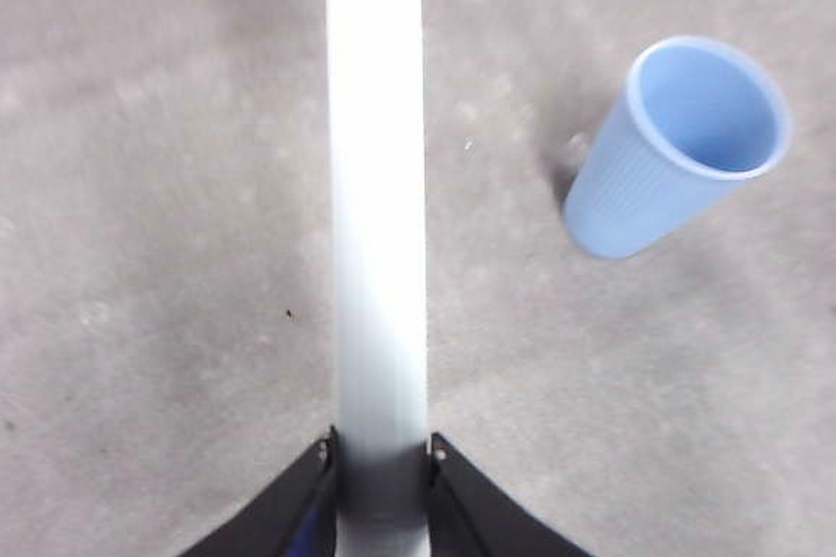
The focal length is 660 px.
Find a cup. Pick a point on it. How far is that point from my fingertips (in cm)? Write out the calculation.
Where the fingertips would meet: at (381, 455), depth ~ 13.3 cm
Cup: at (698, 124), depth ~ 35.6 cm
Ahead = object depth - fingertip depth = 35.6 - 13.3 = 22.3 cm
Right of the fingertips ~ 17.0 cm
Down from the fingertips ~ -13.3 cm
Straight-line distance = sqrt(ahead**2 + right**2 + down**2) = sqrt(22.3**2 + 17.0**2 + (-13.3)**2) = 31.0 cm
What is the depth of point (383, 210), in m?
0.117
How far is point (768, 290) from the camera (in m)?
0.425
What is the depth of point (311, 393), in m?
0.349
